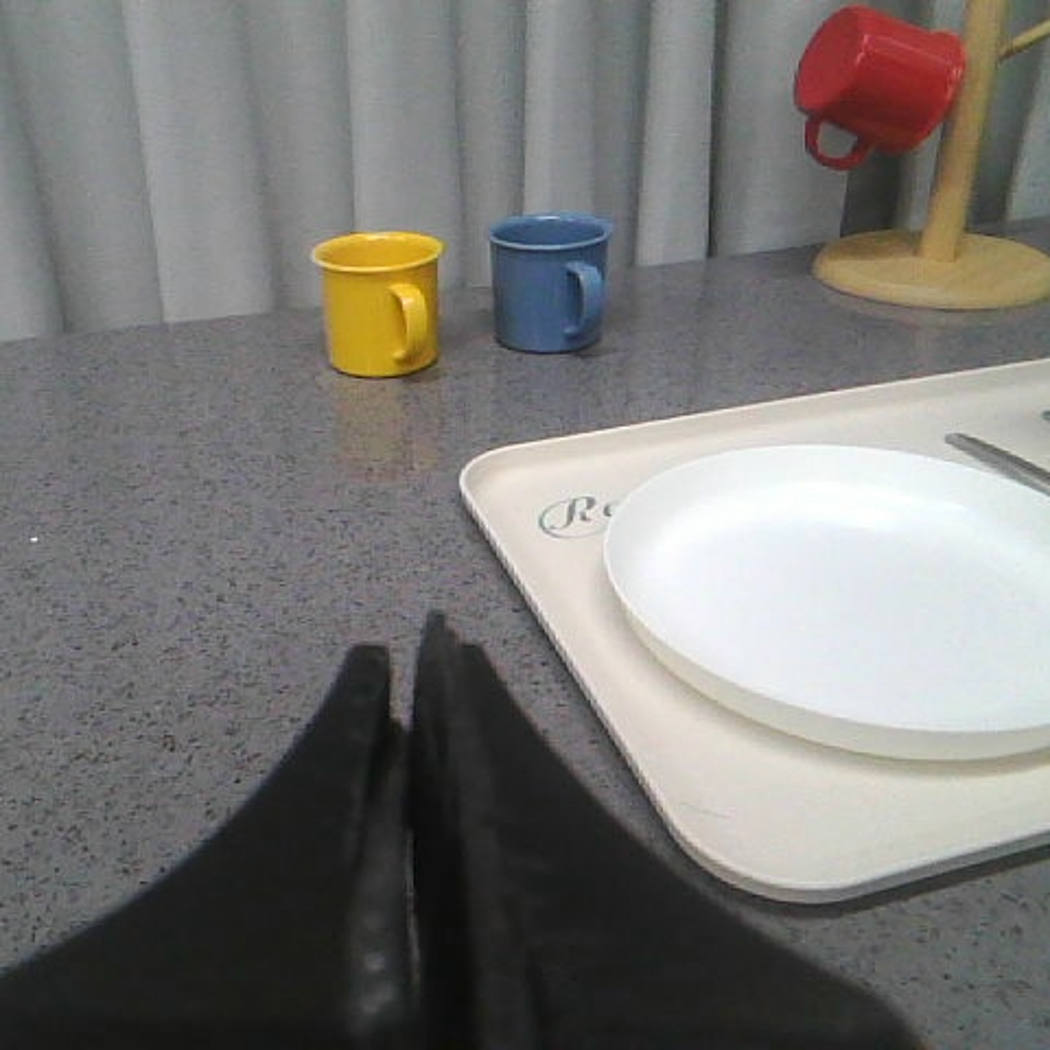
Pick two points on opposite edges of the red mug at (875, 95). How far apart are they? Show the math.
Actual size ≈ 9.2 cm
Edge pixels: (799, 72), (943, 116)
Size in pixels = √((943 − 799)² + (116 − 72)²) = 151 px
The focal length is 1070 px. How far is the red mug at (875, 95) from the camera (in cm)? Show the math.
Depth = focal length × actual size ÷ size in pixels = 1070 × 9.2 ÷ 151 = 65.2 cm
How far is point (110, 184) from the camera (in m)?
0.708
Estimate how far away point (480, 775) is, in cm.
8.8
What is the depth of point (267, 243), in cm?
73.9
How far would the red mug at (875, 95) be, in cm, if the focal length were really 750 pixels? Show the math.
Depth = focal length × actual size ÷ size in pixels = 750 × 9.2 ÷ 151 = 45.7 cm
